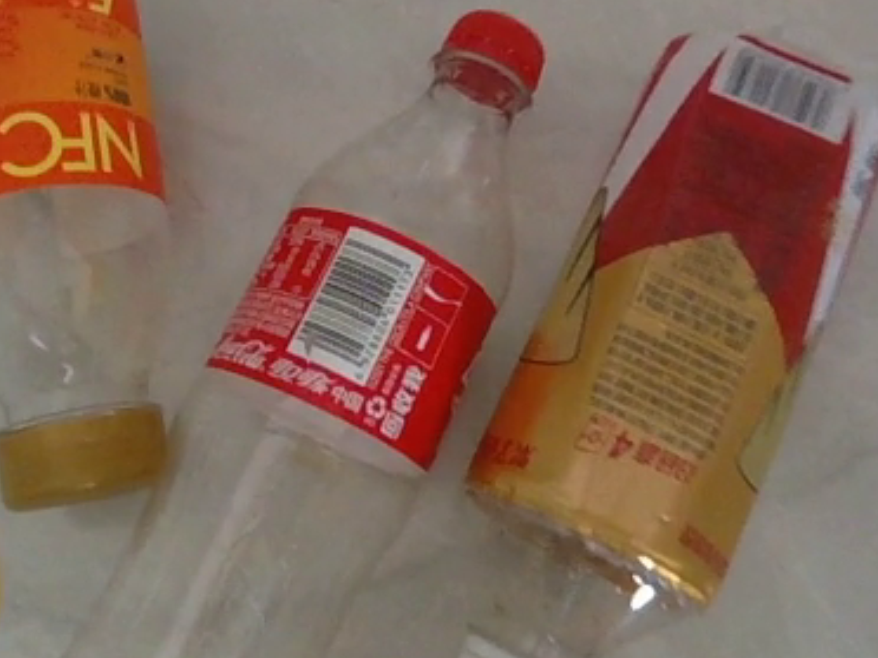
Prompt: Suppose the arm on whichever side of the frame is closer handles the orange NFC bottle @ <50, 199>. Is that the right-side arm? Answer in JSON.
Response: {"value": "no"}

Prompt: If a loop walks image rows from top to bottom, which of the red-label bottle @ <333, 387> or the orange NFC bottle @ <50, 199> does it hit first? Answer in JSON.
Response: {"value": "the orange NFC bottle"}

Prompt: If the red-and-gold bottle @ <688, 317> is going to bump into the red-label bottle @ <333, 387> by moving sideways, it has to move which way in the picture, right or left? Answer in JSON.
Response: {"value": "left"}

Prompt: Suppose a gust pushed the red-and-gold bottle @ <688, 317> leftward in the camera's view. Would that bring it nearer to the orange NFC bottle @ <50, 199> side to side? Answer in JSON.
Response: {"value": "yes"}

